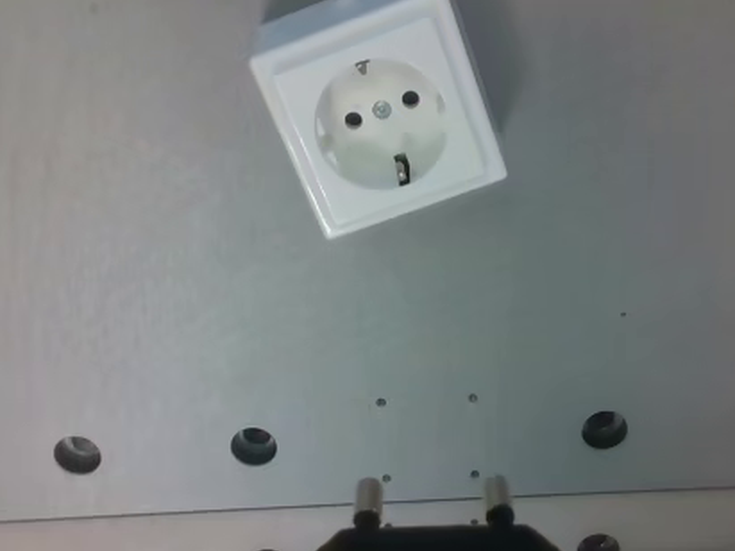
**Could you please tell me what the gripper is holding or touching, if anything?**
It seems to be holding a black plug with two metal pins, though the gripper itself can't be clearly seen.

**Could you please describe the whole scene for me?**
A white, square power socket with a round recess sits at an angle on a grey metal surface. The surface has several large round holes and some smaller ones. At the bottom edge, a black object with two metal pins points towards the socket.

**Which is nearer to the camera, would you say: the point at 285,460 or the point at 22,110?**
The point at 22,110.

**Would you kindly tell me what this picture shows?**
The picture shows a white power socket on a grey metal surface with holes in it, with two metal pins on a black object at the bottom edge.

